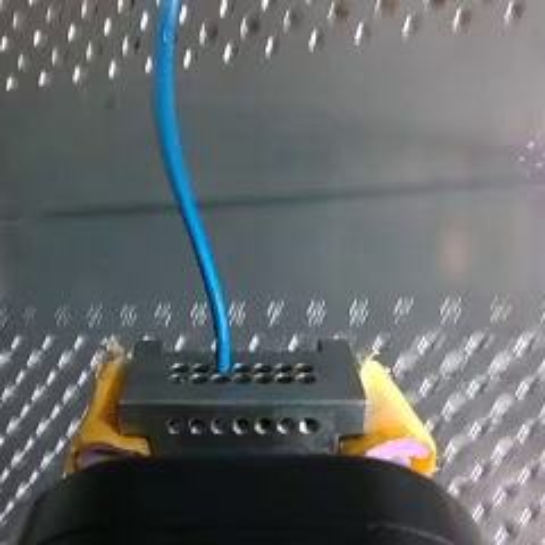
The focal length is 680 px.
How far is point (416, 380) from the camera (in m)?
0.312
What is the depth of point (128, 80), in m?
0.331
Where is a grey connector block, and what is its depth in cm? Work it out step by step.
Position in the image: (241, 387)
Edges: (119, 398), (364, 398)
Apparent size = 364 - 119 = 245 px
Physical size ≈ 3.9 cm
Distance = focal length · physical size / apparent size = 680 · 3.9 / 245 = 10.8 cm
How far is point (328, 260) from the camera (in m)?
0.315
